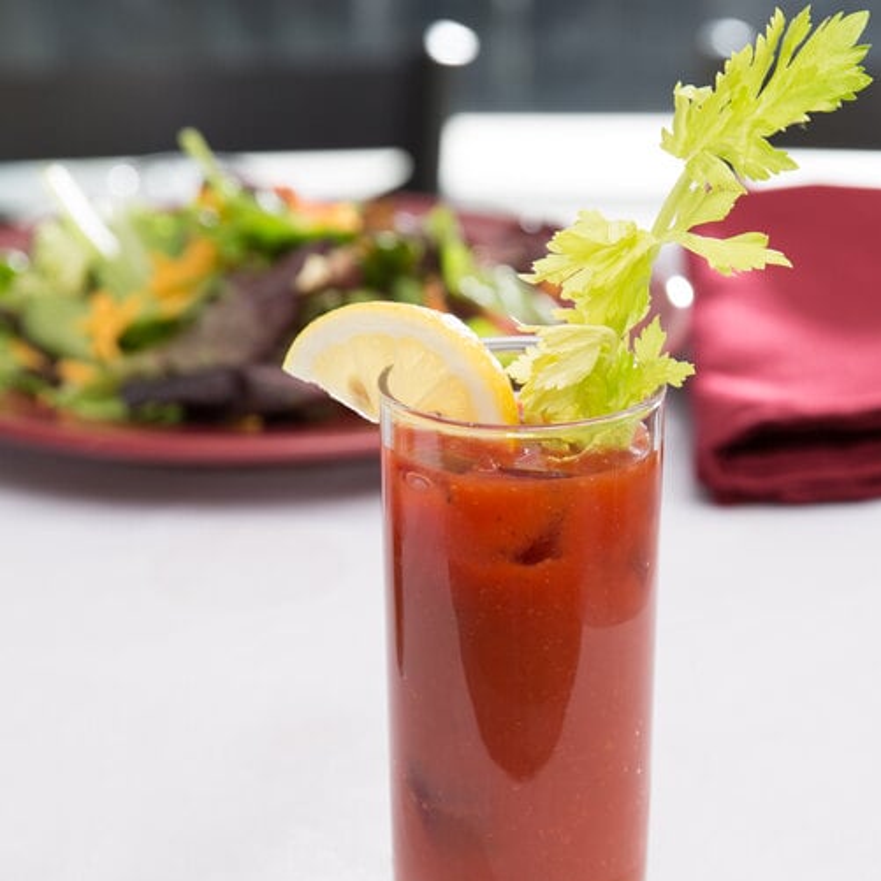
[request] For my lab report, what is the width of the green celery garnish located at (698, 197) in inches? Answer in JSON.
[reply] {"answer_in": 1.9}
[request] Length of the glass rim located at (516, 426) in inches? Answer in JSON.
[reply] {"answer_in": 2.5}
